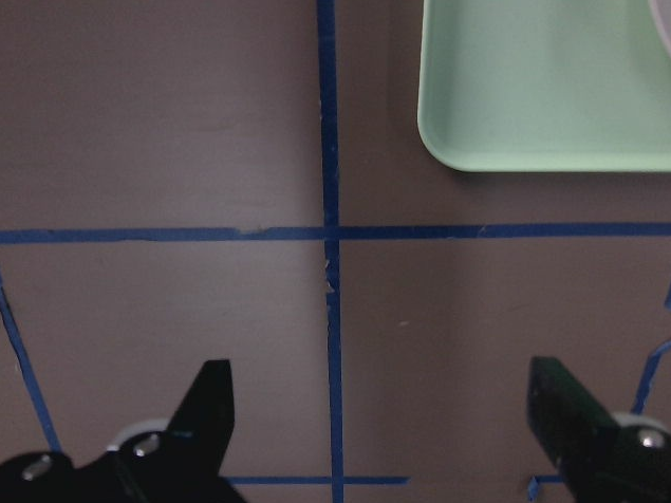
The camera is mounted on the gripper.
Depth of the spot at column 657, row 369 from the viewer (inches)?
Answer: 14.4
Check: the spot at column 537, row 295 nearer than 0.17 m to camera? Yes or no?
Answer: No.
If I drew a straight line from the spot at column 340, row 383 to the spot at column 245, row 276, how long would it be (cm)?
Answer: 11.3
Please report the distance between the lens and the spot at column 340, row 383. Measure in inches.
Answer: 14.9
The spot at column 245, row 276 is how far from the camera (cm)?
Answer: 34.1
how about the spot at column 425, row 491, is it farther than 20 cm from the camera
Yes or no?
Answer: Yes.
